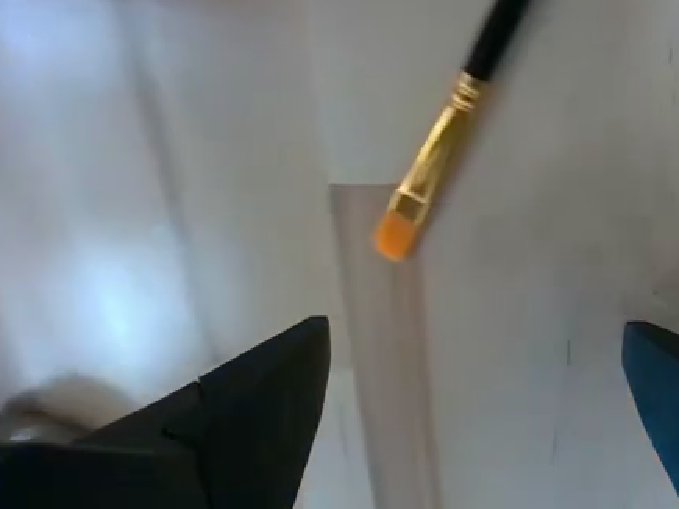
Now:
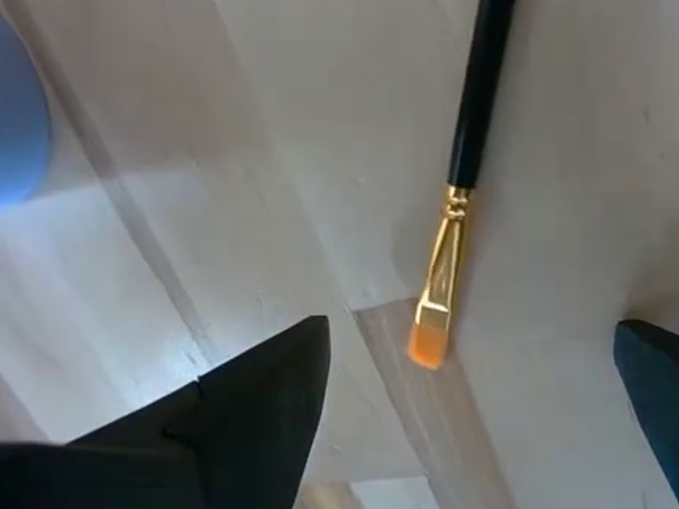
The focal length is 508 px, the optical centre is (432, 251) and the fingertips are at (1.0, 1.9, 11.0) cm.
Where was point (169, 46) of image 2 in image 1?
out of view
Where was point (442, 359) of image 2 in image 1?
[406, 254]
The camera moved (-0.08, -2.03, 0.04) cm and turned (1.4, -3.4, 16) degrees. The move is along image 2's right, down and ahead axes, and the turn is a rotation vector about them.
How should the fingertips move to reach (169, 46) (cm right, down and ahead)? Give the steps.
Same point in image 1: out of view, so can't triangulate
Depth ≈ 9.9 cm
Right of the camera = (x − centre x) × depth / focal length = (169 − 432) × 9.9 / 508 = -5.1 cm
Down from the camera = (y − centre y) × depth / focal length = (46 − 251) × 9.9 / 508 = -4.0 cm
Offset = (right, down, depth) − fingertips = (-5.1, -4.0, 9.9) − (1.0, 1.9, 11.0) = (-6.1, -5.9, -1.1) cm
Would closing now pinch that exact spot? no
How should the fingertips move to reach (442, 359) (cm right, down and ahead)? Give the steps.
Same point in image 1: (406, 254)
Lens distortion: small
With the camera's turn undone = (406, 254) rotated by (-1.4, 3.4, -16) degrees = (439, 269)
Shift in y = 269 − 359 = -90 px
Pixels from centre = 269 − 251 = 18 px
Depth = (focal length × move down − pixels from centre × move ahead) / shift = (508 × (-2.03) − 18 × 0.04) / (-90) = (-1031.24 − 0.72) / (-90) = -1031.96 / (-90) = 11.5 cm
Right of the camera = (x − centre x) × depth / focal length = (442 − 432) × 11.5 / 508 = 0.2 cm
Down from the camera = (y − centre y) × depth / focal length = (359 − 251) × 11.5 / 508 = 2.4 cm
Offset = (right, down, depth) − fingertips = (0.2, 2.4, 11.5) − (1.0, 1.9, 11.0) = (-0.8, 0.5, 0.5) cm
Would closing now pinch that exact spot? yes
